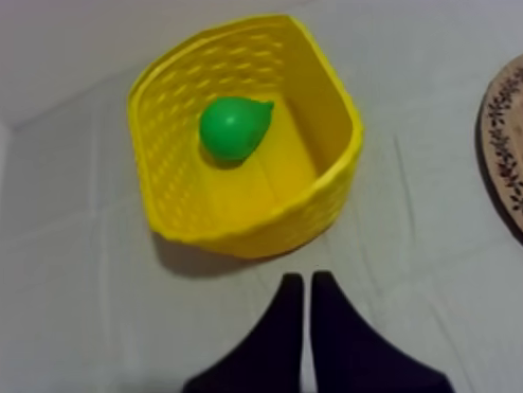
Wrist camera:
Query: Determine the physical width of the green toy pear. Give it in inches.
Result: 2.8 inches
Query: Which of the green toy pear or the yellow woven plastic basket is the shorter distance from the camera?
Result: the yellow woven plastic basket
